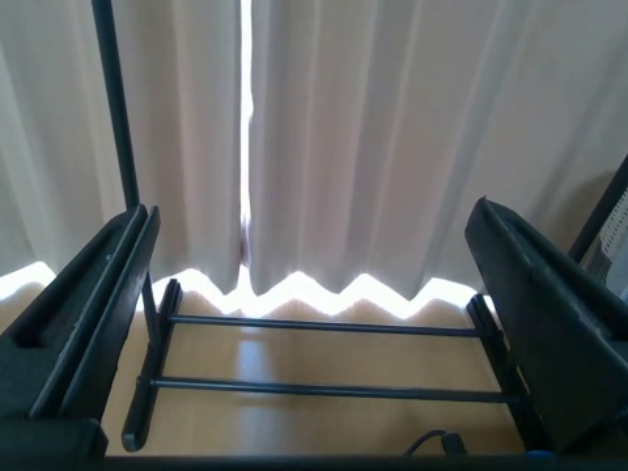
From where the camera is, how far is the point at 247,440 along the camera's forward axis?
2.483 feet

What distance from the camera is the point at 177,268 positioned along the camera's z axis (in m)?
1.002

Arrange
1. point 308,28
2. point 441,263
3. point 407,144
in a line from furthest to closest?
1. point 441,263
2. point 407,144
3. point 308,28

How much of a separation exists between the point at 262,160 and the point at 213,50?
204mm

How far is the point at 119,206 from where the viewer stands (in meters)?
0.850

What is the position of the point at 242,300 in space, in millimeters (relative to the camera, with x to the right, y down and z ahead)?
(-169, 151, 995)

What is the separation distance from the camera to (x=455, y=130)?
771mm

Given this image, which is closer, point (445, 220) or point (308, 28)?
point (308, 28)

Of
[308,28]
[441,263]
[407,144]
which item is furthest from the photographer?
[441,263]

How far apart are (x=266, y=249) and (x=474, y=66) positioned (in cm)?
51.9

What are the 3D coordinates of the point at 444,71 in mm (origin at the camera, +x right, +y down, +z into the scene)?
(212, -270, 711)

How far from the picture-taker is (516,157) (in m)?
0.838

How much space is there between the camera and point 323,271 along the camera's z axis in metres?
0.989

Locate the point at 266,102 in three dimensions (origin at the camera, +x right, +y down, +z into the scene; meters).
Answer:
(-0.081, -0.225, 0.712)

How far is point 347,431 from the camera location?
79.1 centimetres

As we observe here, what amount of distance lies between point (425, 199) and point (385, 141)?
0.153m

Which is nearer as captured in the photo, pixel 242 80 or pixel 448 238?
pixel 242 80

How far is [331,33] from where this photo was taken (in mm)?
662

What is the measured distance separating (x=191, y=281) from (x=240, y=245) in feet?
0.600

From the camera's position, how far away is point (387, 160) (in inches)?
32.40

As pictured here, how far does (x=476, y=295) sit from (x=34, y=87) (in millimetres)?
1025

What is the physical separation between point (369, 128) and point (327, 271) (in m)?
0.357

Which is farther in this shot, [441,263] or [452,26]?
[441,263]
